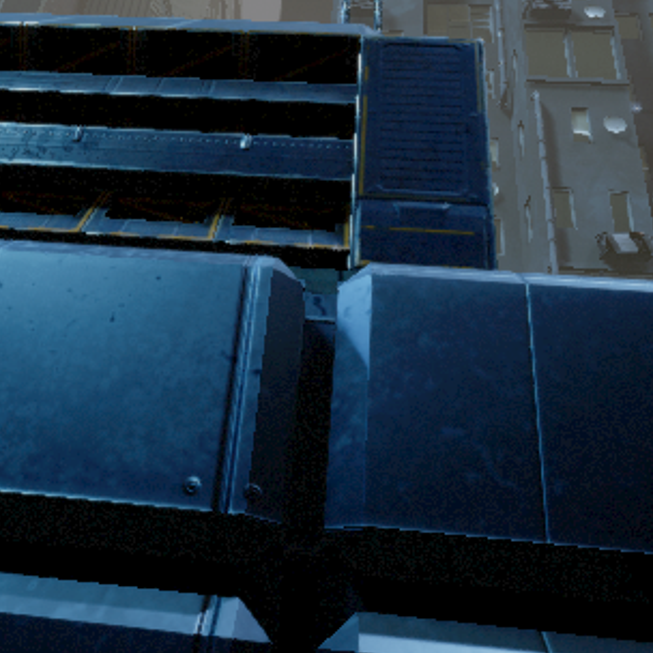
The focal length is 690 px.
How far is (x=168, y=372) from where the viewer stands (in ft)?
5.81

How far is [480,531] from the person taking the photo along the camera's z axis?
5.37 ft

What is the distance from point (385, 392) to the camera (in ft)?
5.82

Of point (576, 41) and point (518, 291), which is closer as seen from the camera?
point (518, 291)

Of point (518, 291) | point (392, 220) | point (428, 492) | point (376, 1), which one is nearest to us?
point (428, 492)

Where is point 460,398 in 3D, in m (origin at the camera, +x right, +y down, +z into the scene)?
(0.33, 0.18, 1.77)

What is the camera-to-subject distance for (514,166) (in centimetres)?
2185

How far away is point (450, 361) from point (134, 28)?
2.12 meters

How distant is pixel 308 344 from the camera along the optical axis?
2288mm

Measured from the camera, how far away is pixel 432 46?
2.91 meters

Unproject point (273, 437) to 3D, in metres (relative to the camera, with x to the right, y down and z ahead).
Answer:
(-0.14, 0.28, 1.76)

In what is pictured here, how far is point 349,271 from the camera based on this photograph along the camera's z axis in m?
2.41

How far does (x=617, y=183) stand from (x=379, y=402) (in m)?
20.1

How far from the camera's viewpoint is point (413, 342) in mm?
1837

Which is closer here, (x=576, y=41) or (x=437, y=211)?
(x=437, y=211)

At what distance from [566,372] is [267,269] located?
2.71 feet

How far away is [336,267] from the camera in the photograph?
8.41 ft

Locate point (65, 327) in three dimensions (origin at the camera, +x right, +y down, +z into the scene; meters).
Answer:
(-0.72, 0.00, 1.81)

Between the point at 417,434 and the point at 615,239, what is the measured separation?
18440 millimetres

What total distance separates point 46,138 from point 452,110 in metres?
1.63

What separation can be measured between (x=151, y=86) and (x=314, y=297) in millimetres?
1238

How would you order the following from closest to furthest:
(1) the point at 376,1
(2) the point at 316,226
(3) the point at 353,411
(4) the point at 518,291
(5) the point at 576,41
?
(3) the point at 353,411 → (4) the point at 518,291 → (2) the point at 316,226 → (1) the point at 376,1 → (5) the point at 576,41

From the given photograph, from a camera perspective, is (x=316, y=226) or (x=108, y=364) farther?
(x=316, y=226)
